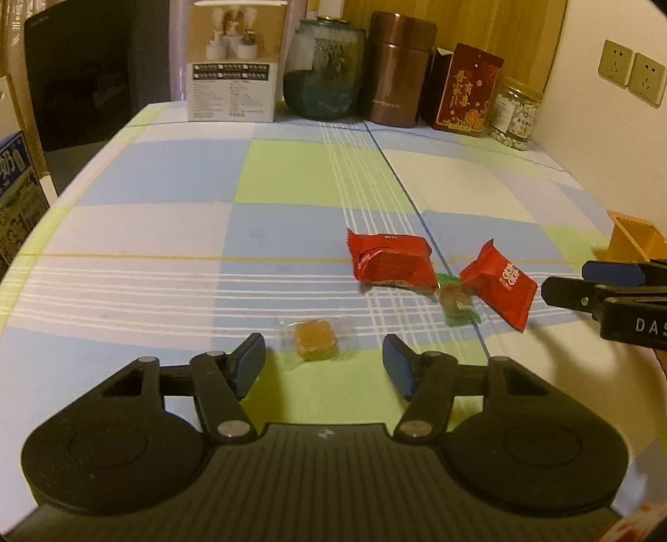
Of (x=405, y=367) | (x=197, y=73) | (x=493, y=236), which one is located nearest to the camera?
(x=405, y=367)

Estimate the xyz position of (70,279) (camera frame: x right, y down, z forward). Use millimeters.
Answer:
(-192, 11, 177)

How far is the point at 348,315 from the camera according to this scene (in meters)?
0.196

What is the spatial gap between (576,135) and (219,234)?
2.322 ft

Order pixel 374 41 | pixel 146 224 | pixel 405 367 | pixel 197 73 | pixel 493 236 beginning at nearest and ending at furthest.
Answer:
pixel 405 367 → pixel 146 224 → pixel 493 236 → pixel 197 73 → pixel 374 41

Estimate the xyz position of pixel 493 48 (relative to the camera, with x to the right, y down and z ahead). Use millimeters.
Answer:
(344, -440, 452)

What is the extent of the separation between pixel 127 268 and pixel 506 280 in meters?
0.276

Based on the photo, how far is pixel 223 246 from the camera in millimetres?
225

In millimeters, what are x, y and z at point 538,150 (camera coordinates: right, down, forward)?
(489, -259, 555)

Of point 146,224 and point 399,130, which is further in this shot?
point 399,130

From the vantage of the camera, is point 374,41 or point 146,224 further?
point 374,41

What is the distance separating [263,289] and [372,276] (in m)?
0.073

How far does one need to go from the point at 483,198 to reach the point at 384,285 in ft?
0.700

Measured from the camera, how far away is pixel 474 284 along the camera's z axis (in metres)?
0.208

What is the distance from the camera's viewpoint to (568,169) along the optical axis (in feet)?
1.643

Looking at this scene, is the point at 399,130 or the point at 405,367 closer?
the point at 405,367

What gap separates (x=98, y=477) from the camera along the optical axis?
0.119 feet

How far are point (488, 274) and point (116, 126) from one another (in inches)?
28.97

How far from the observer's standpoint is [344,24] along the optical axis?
358 millimetres

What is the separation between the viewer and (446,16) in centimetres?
41.0

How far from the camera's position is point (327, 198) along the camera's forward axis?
0.289 m

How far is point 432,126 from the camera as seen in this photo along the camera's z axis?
1.629 ft

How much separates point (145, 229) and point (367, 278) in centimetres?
18.2
